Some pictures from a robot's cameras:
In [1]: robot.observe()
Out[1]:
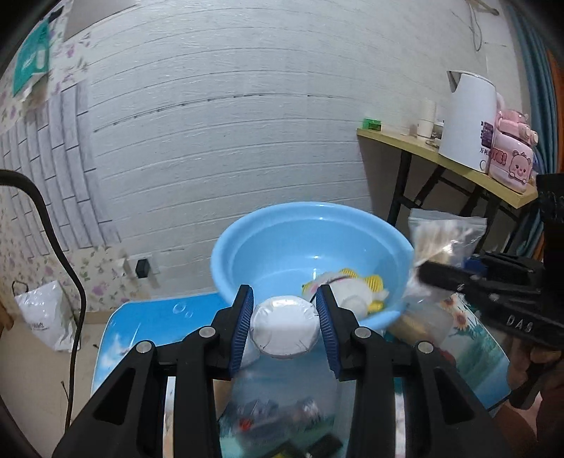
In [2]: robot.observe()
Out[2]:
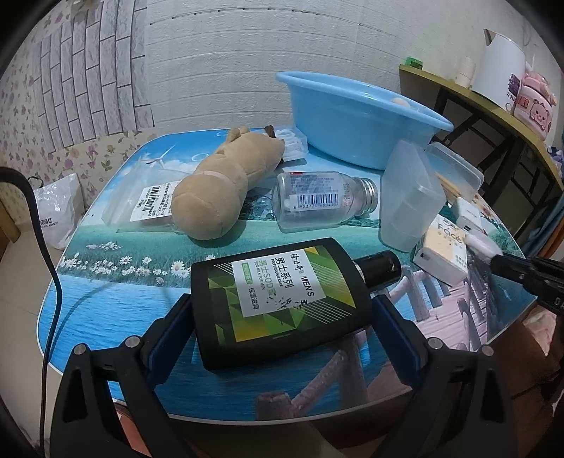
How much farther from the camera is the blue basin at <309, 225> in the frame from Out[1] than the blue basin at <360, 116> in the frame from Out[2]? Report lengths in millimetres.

180

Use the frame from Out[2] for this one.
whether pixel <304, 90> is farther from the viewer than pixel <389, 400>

Yes.

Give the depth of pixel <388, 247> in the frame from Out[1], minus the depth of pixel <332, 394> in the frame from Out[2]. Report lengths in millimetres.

201

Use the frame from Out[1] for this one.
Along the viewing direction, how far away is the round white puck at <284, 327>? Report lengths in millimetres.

108

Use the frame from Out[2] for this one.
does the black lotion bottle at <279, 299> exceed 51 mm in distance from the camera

Yes.

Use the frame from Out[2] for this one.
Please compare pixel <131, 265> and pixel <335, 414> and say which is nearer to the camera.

pixel <335, 414>

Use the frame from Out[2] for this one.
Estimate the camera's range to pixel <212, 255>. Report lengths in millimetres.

144

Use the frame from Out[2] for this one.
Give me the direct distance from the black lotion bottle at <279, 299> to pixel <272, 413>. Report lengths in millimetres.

61

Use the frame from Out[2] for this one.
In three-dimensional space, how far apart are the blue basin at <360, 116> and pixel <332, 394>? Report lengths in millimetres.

232

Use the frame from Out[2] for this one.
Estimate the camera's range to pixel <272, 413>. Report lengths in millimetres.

80

